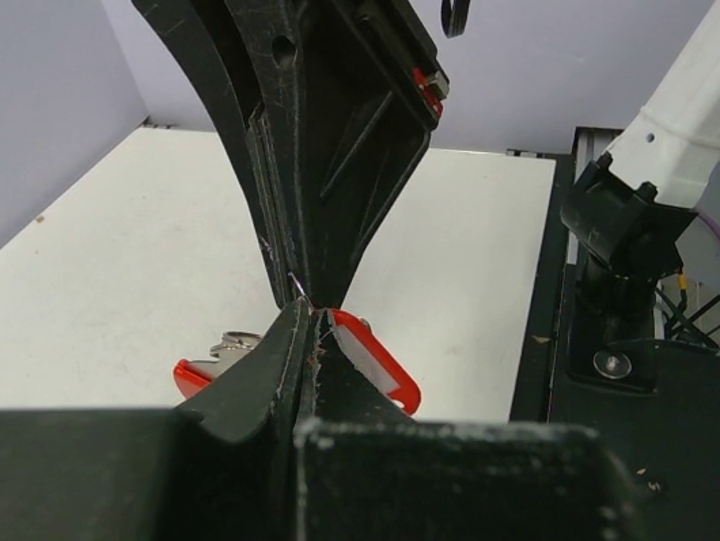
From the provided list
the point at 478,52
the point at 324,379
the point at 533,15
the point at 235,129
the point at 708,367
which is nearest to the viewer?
the point at 324,379

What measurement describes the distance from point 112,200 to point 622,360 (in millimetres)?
700

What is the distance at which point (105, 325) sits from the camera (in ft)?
1.967

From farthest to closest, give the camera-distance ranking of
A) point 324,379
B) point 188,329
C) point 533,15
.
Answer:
point 533,15 → point 188,329 → point 324,379

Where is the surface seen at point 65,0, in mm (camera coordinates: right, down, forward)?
(-449, -412, 772)

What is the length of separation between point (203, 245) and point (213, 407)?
2.068ft

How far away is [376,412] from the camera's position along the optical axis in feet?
0.259

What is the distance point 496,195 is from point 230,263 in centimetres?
34.1

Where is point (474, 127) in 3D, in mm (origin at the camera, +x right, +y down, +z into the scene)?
(168, -211, 792)

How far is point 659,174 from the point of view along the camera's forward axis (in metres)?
0.401

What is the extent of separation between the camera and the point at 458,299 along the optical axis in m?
0.563

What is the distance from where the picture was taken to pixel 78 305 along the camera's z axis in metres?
0.628

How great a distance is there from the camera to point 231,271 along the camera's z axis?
638 mm

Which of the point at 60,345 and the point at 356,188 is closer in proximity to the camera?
the point at 356,188

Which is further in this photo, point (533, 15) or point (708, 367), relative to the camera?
point (533, 15)

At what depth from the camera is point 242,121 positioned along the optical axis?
166 millimetres

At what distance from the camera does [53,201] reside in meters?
0.812

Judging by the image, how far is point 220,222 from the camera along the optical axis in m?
0.710

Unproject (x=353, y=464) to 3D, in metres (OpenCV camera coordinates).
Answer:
(0.000, 0.011, 0.032)

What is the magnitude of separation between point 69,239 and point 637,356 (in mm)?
705

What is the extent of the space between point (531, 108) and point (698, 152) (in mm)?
379

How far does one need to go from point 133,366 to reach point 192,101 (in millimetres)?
554

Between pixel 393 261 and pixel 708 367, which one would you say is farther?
pixel 393 261
